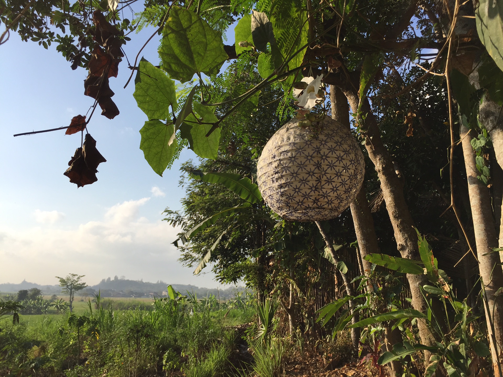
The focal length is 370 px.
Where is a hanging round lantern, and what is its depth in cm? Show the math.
Position in the image: (311, 170)
Endpoints: (263, 198), (356, 142)
Apparent size = √((356 - 263)² + (198 - 142)²) = 109 px
True size ≈ 31.4 cm
Distance = focal length × true size / apparent size = 370 × 31.4 / 109 = 106.6 cm
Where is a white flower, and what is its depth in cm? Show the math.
Position in the image: (308, 92)
Endpoints: (300, 106), (322, 74)
Apparent size = √((322 - 300)² + (106 - 74)²) = 39 px
True size ≈ 11.0 cm
Distance = focal length × true size / apparent size = 370 × 11.0 / 39 = 104.4 cm
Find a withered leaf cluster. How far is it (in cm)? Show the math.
Position in the image: (104, 65)
Endpoints: (102, 13), (102, 114)
Apparent size = 114 - 13 = 101 px
True size ≈ 23.9 cm
Distance = focal length × true size / apparent size = 370 × 23.9 / 101 = 87.6 cm
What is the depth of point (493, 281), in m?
1.526
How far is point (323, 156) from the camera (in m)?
1.048
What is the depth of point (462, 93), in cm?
82.5
